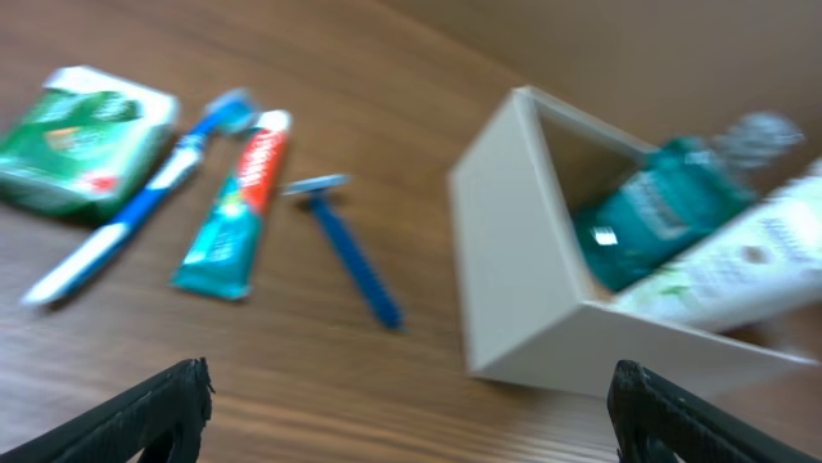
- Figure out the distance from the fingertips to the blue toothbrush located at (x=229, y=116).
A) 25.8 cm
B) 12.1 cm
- A)
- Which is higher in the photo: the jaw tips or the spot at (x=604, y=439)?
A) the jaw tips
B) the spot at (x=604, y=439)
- A)
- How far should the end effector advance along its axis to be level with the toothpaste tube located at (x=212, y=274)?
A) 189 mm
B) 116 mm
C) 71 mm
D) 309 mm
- B)
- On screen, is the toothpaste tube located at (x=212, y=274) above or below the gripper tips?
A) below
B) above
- B)
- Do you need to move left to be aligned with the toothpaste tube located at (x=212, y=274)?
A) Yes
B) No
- A)
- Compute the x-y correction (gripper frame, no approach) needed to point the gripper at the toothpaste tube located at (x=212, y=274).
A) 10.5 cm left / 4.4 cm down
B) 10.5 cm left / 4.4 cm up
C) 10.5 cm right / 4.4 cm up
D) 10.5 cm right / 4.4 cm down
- A)
